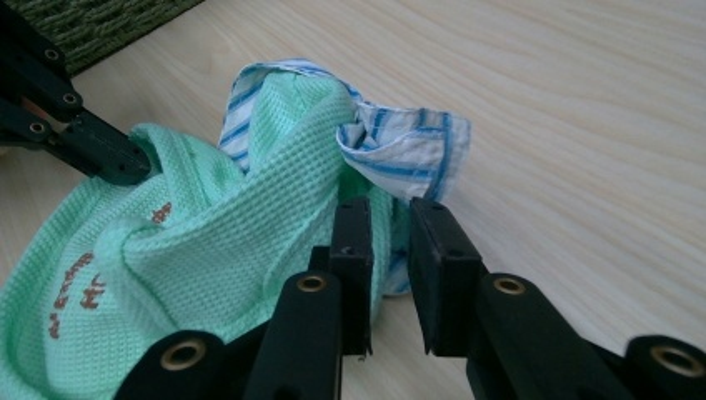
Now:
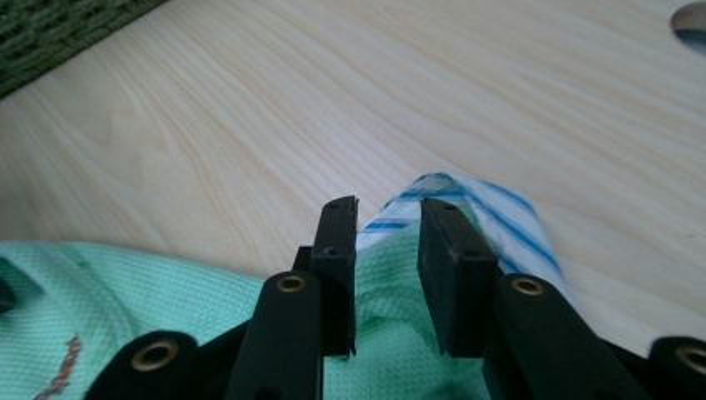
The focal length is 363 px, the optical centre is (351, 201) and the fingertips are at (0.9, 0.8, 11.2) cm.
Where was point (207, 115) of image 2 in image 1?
[290, 50]
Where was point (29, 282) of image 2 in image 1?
[156, 159]
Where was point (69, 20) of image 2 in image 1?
out of view
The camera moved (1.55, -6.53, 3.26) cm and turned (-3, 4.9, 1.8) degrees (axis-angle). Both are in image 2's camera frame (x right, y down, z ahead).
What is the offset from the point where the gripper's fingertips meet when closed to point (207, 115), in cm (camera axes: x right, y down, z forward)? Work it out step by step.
Match in image 1: (290, 50)
Lens distortion: small
Corrected for the turn = (290, 50) rotated by (3, -4.9, -1.8) degrees = (250, 27)
Shift in y = 27 - 115 = -88 px
Pixels from centre = 27 - 201 = -174 px
Depth = (focal length × move down - pixels from centre × move ahead) / shift = (363 × (-6.53) - (-174) × 3.26) / (-88) = (-2370.39 - (-567.24)) / (-88) = -1803.15 / (-88) = 20.5 cm
Right of the camera = (x - centre x) × depth / focal length = (207 - 351) × 20.5 / 363 = -8.1 cm
Down from the camera = (y - centre y) × depth / focal length = (115 - 201) × 20.5 / 363 = -4.9 cm
From the fingertips = (right, down, depth) - fingertips = (-8.1, -4.9, 20.5) - (0.9, 0.8, 11.2) = (-9.0, -5.7, 9.3) cm
Between the fingers? no
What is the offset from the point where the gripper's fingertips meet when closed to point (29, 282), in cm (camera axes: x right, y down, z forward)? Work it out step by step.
Match in image 1: (156, 159)
Lens distortion: small
Corrected for the turn = (156, 159) rotated by (3, -4.9, -1.8) degrees = (111, 144)
Shift in y = 144 - 282 = -138 px
Pixels from centre = 144 - 201 = -57 px
Depth = (focal length × move down - pixels from centre × move ahead) / shift = (363 × (-6.53) - (-57) × 3.26) / (-138) = (-2370.39 - (-185.82)) / (-138) = -2184.57 / (-138) = 15.8 cm
Right of the camera ≈ -14.2 cm
Down from the camera ≈ 3.6 cm
From the fingertips = (right, down, depth) - fingertips = (-14.2, 3.6, 15.8) - (0.9, 0.8, 11.2) = (-15.1, 2.8, 4.6) cm
Between the fingers? no
